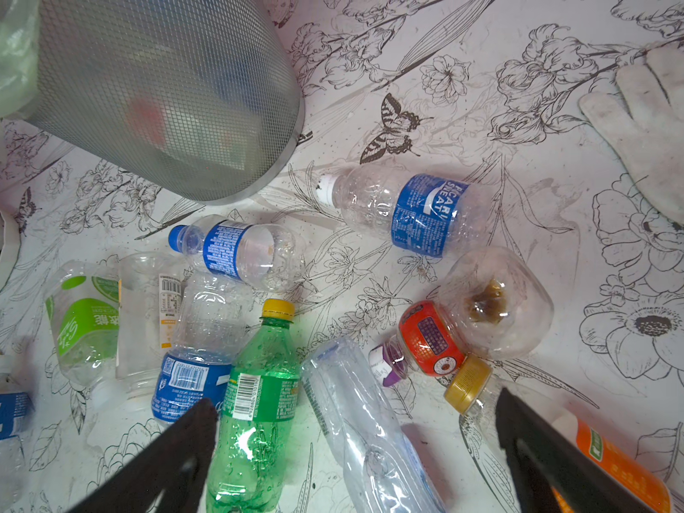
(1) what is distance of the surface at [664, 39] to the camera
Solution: 26 centimetres.
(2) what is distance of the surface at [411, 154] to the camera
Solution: 31 centimetres.
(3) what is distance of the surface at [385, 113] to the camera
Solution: 34 centimetres.
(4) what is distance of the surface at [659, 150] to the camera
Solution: 24 centimetres.
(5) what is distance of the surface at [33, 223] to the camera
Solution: 48 centimetres.
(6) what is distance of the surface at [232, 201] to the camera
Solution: 37 centimetres.
